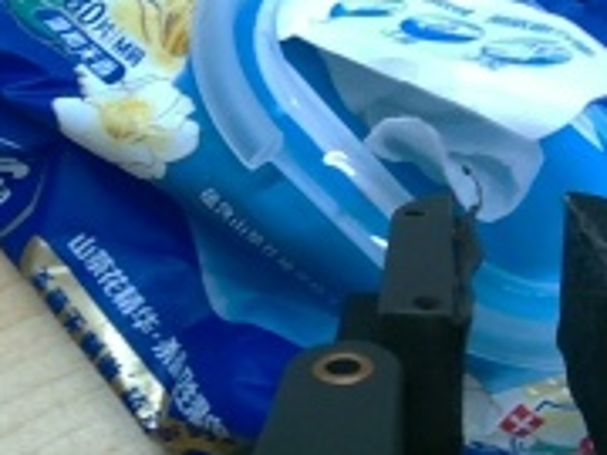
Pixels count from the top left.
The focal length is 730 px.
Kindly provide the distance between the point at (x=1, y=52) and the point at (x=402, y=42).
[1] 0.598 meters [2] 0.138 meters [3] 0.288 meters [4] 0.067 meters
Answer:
4
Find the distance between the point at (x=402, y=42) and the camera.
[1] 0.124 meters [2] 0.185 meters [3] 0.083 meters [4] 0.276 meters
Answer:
1
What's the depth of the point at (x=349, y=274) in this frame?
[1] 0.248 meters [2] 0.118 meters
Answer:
2
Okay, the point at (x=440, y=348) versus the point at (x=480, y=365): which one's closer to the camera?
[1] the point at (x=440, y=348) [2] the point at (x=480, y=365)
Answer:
1
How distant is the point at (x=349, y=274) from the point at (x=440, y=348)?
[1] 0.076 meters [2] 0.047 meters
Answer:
2
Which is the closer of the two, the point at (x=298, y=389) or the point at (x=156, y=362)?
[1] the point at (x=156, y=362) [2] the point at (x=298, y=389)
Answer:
2
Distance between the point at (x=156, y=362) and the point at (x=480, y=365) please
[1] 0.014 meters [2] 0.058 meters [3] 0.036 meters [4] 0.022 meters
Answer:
2
